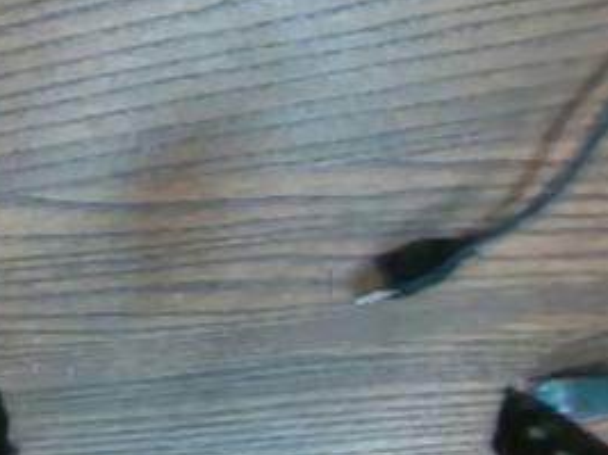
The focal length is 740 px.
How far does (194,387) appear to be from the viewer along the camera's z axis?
281 millimetres

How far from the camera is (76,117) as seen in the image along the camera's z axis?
0.857 ft

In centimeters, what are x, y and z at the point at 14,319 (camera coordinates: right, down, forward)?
(-10.7, 3.4, 27.0)

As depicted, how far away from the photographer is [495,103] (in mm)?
278

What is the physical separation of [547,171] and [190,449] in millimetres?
171

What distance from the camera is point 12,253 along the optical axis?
266 millimetres

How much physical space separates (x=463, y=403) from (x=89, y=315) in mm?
146

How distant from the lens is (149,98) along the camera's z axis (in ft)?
0.864

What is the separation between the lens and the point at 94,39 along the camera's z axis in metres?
0.258

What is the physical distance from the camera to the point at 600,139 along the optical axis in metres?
0.285

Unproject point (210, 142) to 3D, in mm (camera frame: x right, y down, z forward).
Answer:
(-34, -31, 268)

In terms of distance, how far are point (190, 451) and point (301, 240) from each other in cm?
9.1

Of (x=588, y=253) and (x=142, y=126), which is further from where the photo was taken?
(x=588, y=253)

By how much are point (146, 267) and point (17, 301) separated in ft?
0.161

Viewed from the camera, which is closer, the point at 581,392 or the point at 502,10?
the point at 502,10

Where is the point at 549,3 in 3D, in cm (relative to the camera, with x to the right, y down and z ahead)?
(9.1, -8.4, 27.5)

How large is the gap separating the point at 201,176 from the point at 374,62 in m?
0.076

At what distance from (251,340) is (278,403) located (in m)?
0.027

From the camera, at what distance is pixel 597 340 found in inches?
11.68

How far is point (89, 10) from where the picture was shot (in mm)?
256
